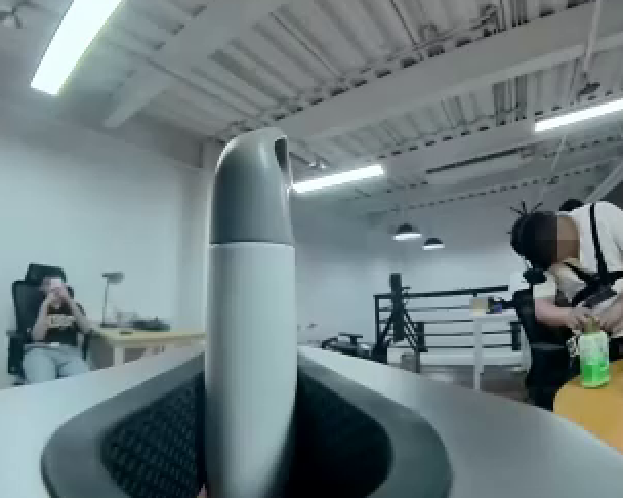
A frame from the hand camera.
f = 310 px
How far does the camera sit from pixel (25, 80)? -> 1941 millimeters
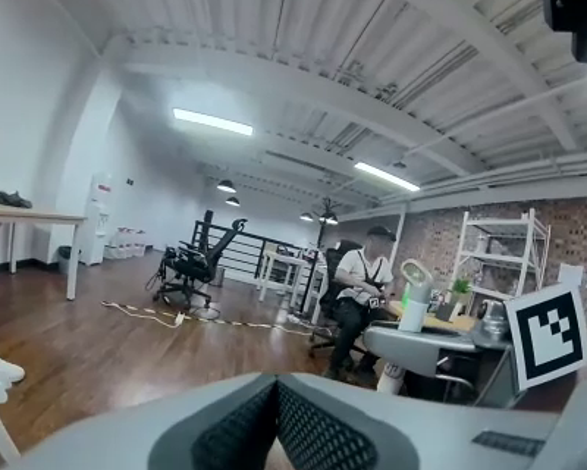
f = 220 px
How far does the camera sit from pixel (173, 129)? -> 4677 millimeters
